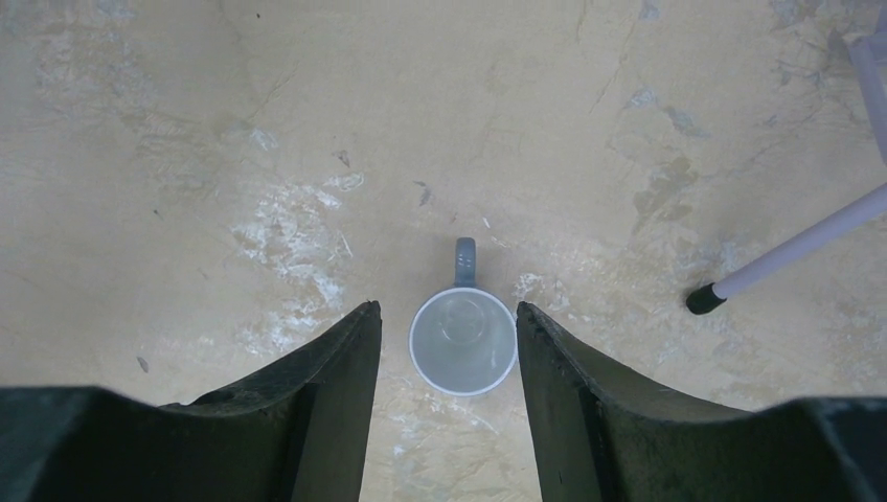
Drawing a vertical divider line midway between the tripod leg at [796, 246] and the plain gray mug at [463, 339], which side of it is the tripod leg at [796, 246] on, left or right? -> right
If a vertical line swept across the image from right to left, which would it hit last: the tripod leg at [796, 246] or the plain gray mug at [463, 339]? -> the plain gray mug
